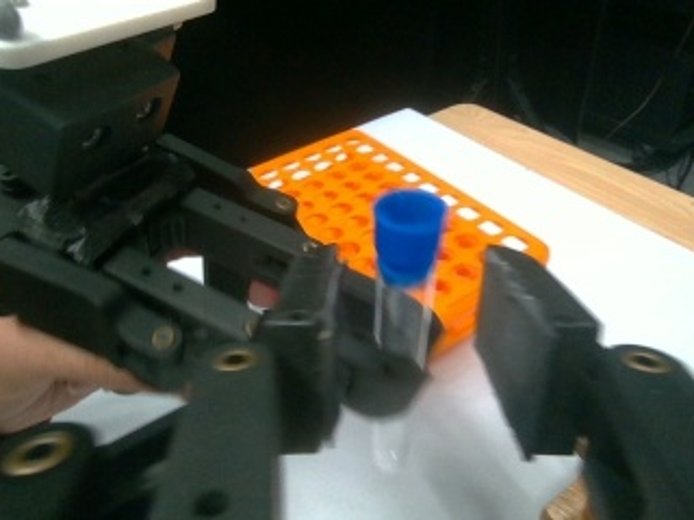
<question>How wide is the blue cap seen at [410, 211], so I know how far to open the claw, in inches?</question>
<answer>0.5 inches.</answer>
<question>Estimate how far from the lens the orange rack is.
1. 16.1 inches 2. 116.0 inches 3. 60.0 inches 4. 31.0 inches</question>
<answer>1</answer>
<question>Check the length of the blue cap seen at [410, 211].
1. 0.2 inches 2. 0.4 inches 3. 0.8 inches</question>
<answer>3</answer>
